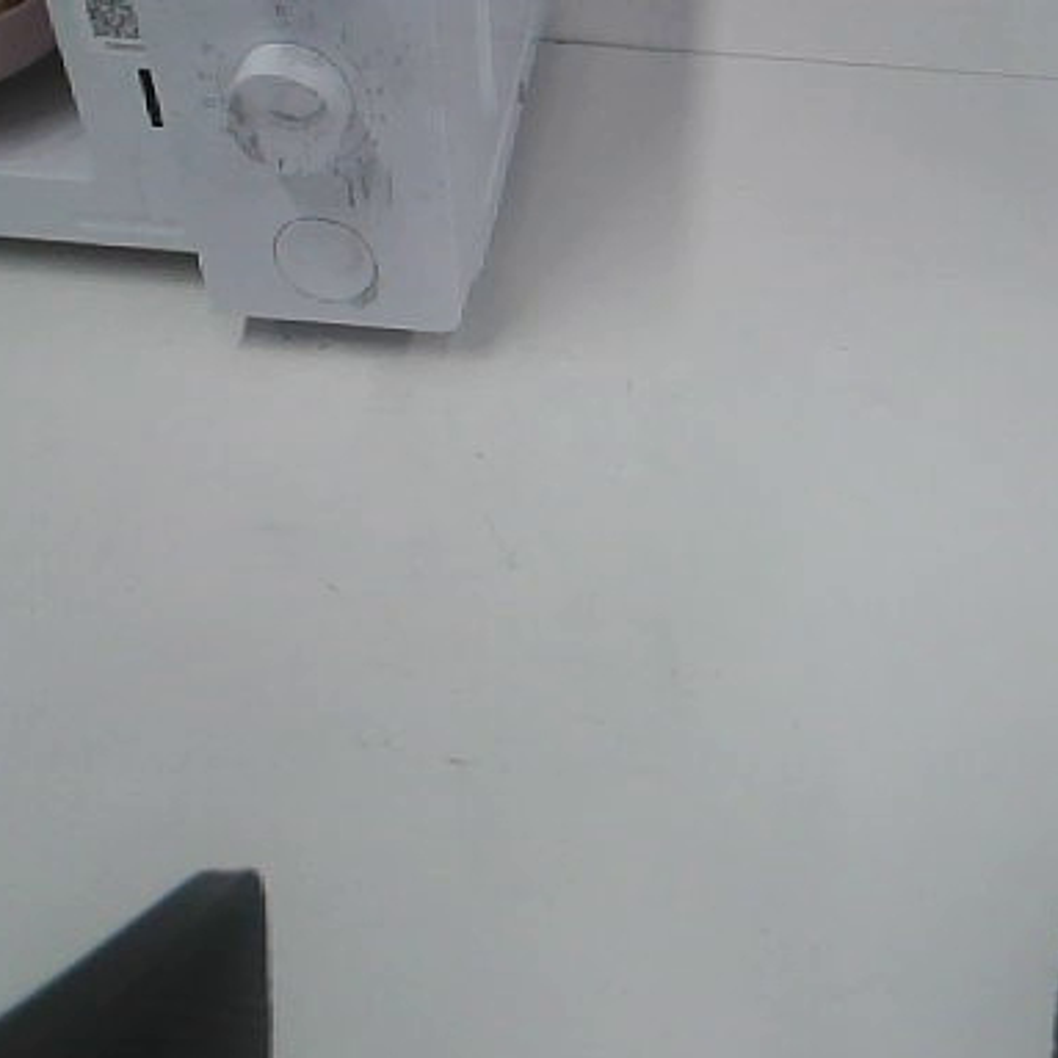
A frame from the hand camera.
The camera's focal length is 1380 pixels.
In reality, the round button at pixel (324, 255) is 1.4 inches wide.
